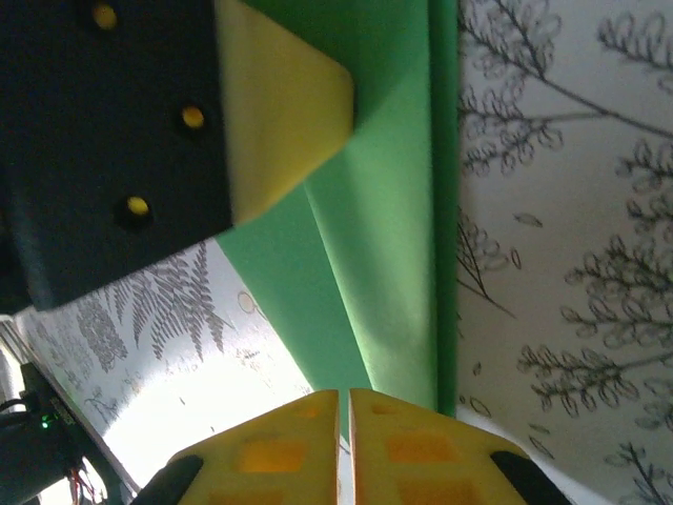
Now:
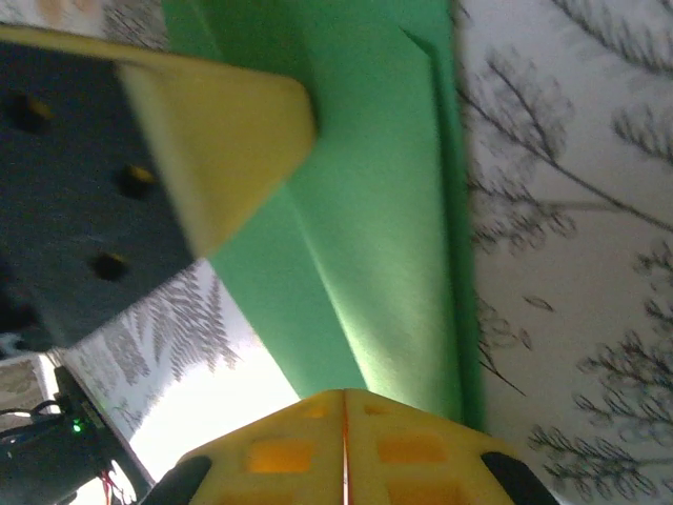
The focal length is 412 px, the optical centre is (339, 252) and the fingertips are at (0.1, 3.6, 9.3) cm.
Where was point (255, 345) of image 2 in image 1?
[242, 307]
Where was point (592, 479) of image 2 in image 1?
[578, 392]
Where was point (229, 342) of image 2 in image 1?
[215, 307]
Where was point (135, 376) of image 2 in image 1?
[111, 360]
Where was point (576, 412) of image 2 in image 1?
[564, 327]
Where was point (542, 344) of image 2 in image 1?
[531, 261]
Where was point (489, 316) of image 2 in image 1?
[480, 239]
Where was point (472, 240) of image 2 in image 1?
[465, 165]
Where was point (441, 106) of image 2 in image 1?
[434, 36]
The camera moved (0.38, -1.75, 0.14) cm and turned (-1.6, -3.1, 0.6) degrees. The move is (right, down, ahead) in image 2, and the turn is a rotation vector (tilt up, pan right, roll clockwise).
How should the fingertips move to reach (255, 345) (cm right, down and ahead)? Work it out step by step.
In image 1: (242, 307)
Lens distortion: small
Without the rotation = (242, 307) rotated by (1.6, 3.1, -0.6) degrees = (266, 296)
Shift in y = 296 − 345 = -49 px
Pixels from centre = 296 − 252 = 44 px
Depth = (focal length × move down − pixels from centre × move ahead) ÷ shift = (412 × (-1.75) − 44 × 0.14) ÷ (-49) = (-721 − 6.16) ÷ (-49) = -727.16 ÷ (-49) = 14.8 cm
Right of the camera = (x − centre x) × depth ÷ focal length = (255 − 339) × 14.8 ÷ 412 = -3.0 cm
Down from the camera = (y − centre y) × depth ÷ focal length = (345 − 252) × 14.8 ÷ 412 = 3.3 cm
From the fingertips = (right, down, depth) − fingertips = (-3.0, 3.3, 14.8) − (0.1, 3.6, 9.3) = (-3.1, -0.3, 5.5) cm
Would closing now pinch that exact spot? no
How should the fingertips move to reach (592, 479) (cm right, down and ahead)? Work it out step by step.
In image 1: (578, 392)
Lens distortion: small
Without the rotation = (578, 392) rotated by (1.6, 3.1, -0.6) degrees = (608, 381)
Shift in y = 381 − 479 = -98 px
Pixels from centre = 381 − 252 = 129 px
Depth = (focal length × move down − pixels from centre × move ahead) ÷ shift = (412 × (-1.75) − 129 × 0.14) ÷ (-98) = (-721 − 18.06) ÷ (-98) = -739.06 ÷ (-98) = 7.5 cm
Right of the camera = (x − centre x) × depth ÷ focal length = (592 − 339) × 7.5 ÷ 412 = 4.6 cm
Down from the camera = (y − centre y) × depth ÷ focal length = (479 − 252) × 7.5 ÷ 412 = 4.1 cm
From the fingertips = (right, down, depth) − fingertips = (4.6, 4.1, 7.5) − (0.1, 3.6, 9.3) = (4.5, 0.5, -1.8) cm
Would closing now pinch that exact spot? maybe
